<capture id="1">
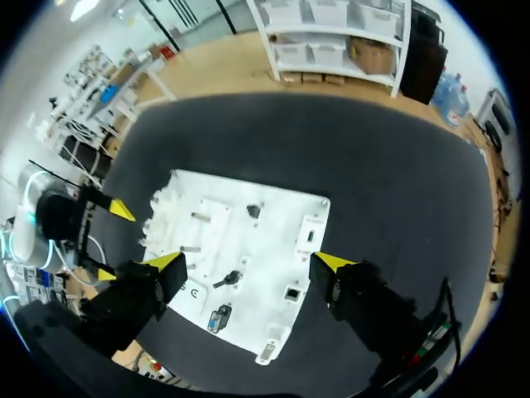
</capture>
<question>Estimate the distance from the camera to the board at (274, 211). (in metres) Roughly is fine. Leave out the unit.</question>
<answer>0.24</answer>
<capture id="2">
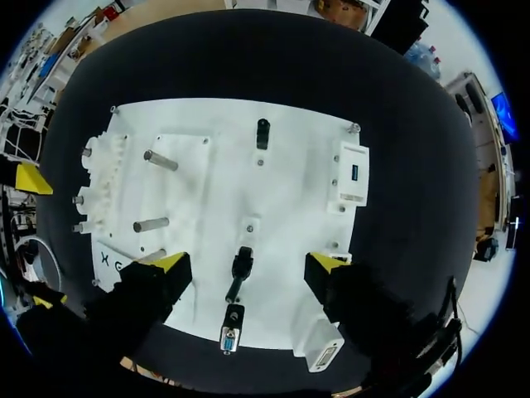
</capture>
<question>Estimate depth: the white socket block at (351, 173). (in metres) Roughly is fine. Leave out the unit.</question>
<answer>0.12</answer>
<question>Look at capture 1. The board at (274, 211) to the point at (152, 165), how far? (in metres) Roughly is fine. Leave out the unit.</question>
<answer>0.32</answer>
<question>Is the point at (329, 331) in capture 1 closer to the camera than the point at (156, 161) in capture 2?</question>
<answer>No.</answer>
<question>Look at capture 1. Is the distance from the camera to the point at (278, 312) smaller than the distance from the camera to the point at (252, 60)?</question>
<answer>Yes.</answer>
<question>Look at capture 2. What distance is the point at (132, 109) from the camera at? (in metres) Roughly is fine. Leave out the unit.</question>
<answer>0.15</answer>
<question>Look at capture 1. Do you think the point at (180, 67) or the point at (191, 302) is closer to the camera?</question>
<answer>point at (191, 302)</answer>
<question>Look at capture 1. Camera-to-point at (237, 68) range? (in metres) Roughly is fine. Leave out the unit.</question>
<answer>1.54</answer>
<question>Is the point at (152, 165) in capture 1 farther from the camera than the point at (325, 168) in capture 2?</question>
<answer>Yes.</answer>
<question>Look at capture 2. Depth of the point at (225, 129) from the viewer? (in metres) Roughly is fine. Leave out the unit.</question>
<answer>0.15</answer>
